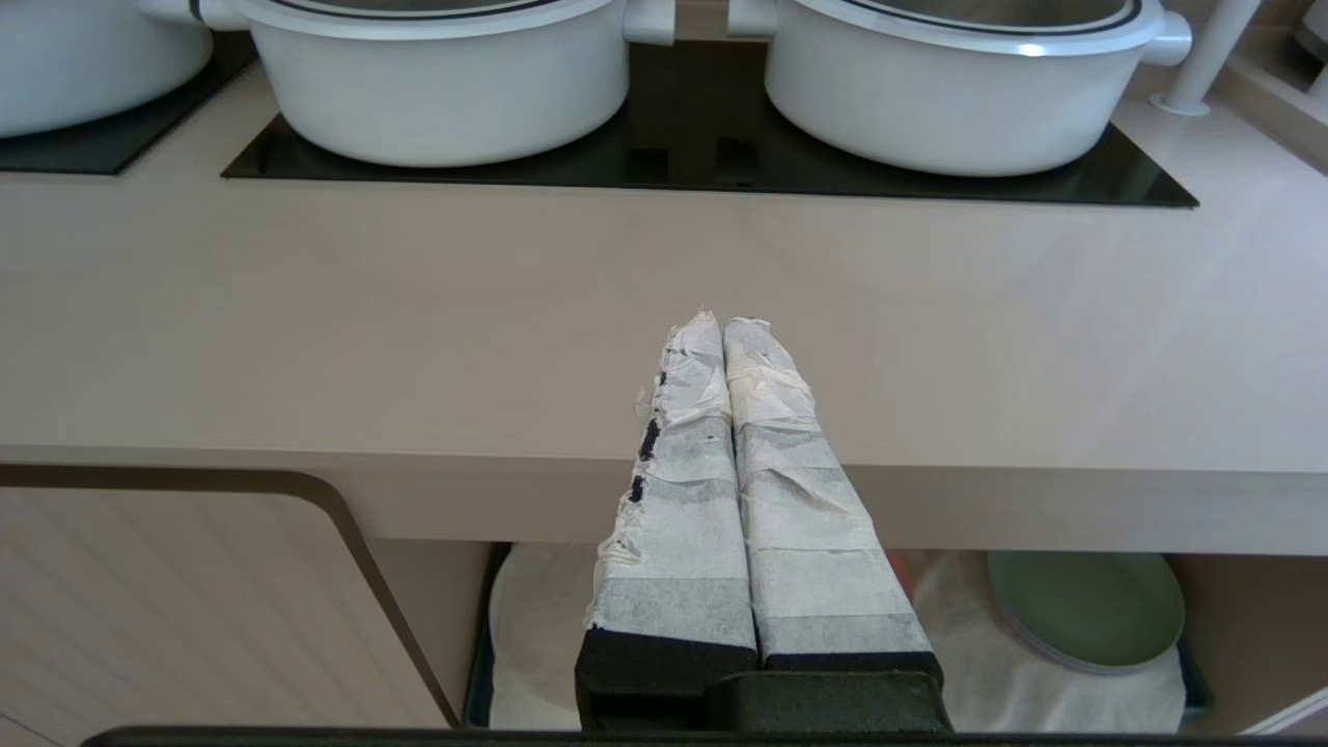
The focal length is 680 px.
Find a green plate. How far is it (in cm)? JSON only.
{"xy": [1090, 603], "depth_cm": 75.5}
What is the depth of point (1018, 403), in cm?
39.4
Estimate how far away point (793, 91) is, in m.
0.613
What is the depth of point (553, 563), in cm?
78.9
